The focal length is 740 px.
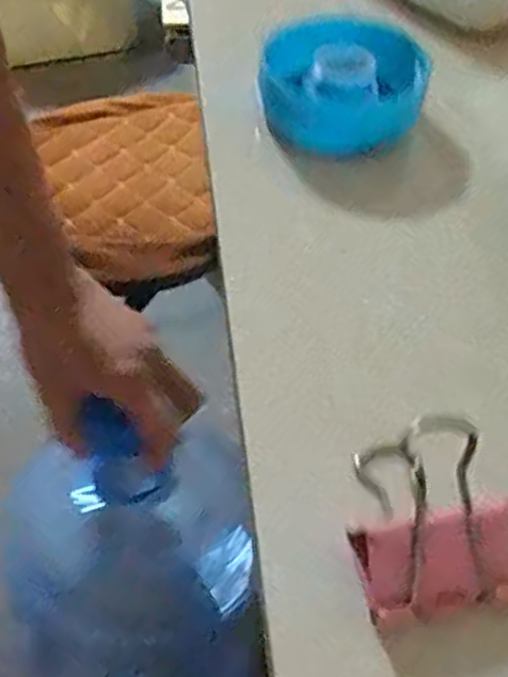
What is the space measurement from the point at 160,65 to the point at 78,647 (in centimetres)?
128.8

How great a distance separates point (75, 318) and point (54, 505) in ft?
2.630

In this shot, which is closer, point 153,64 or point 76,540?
point 76,540

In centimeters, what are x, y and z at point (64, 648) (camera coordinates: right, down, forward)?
(-27.9, 45.1, 107.4)

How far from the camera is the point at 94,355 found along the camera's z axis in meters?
0.449

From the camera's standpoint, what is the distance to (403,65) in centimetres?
25.8

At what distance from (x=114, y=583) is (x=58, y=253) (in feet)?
2.629

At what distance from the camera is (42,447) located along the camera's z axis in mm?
1176

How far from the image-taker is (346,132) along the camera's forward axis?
253 millimetres

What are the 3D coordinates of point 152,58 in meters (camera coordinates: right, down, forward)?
(-0.250, -0.679, 1.753)

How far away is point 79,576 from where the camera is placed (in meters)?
1.125

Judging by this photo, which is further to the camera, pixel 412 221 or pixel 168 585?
pixel 168 585

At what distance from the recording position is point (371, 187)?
0.248m

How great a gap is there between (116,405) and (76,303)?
6.8 cm

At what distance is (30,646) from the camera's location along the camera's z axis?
42.67 inches

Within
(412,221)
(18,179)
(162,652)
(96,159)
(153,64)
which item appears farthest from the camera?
(153,64)

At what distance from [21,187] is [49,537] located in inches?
33.02

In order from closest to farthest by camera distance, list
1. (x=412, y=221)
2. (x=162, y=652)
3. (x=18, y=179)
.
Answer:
(x=412, y=221)
(x=18, y=179)
(x=162, y=652)

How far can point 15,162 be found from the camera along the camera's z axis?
429 millimetres

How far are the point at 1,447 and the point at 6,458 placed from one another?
2.0 centimetres

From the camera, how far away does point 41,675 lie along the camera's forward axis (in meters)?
1.050

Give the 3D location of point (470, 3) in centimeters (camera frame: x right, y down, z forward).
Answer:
(8.4, -13.2, 29.6)

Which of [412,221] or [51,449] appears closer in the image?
[412,221]
